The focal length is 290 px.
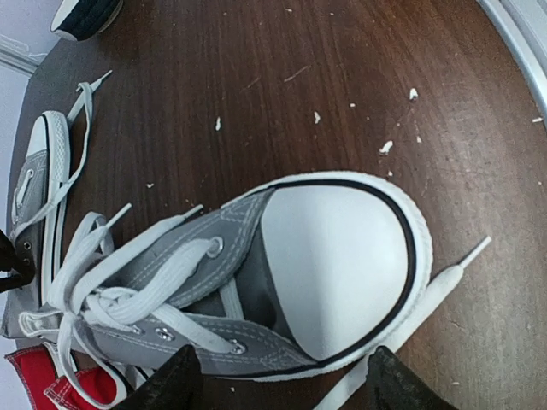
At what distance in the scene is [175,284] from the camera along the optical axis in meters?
0.105

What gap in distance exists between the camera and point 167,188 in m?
0.186

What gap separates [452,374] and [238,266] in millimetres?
114

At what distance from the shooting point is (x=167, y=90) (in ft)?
0.653

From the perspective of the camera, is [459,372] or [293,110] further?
[293,110]

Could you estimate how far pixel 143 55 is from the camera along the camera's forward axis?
0.223 metres

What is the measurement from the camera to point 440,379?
0.356 feet

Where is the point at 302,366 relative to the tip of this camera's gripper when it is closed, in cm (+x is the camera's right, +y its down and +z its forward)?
(0.8, 0.7, 1.0)

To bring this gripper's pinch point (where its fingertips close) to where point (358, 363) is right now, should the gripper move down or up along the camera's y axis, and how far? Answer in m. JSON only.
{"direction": "down", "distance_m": 0.020}

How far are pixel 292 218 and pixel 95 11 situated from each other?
0.349 metres

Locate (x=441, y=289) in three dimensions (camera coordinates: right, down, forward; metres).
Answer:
(0.073, 0.034, 0.114)

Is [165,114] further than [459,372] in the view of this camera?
Yes

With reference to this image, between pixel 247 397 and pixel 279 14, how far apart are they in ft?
0.818

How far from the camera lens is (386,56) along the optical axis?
5.32 inches

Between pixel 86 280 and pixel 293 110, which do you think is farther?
pixel 293 110

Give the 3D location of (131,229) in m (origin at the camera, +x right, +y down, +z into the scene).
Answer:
(-0.113, 0.012, 0.197)

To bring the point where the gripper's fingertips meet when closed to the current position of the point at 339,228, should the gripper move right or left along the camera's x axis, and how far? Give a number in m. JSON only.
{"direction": "right", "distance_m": 0.018}

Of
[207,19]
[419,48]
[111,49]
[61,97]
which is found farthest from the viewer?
[61,97]

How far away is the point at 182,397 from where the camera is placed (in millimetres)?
73

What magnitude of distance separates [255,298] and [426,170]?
0.314ft

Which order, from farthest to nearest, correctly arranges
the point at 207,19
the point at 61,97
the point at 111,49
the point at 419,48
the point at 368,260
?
the point at 61,97, the point at 111,49, the point at 207,19, the point at 419,48, the point at 368,260

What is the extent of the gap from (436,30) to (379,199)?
119 mm

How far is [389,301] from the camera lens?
0.089m

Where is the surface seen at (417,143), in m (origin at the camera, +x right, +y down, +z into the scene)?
(0.066, -0.034, 0.126)

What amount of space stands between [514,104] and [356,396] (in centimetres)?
17.0

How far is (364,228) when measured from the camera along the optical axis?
0.091m

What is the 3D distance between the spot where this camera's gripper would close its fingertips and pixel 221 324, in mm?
28
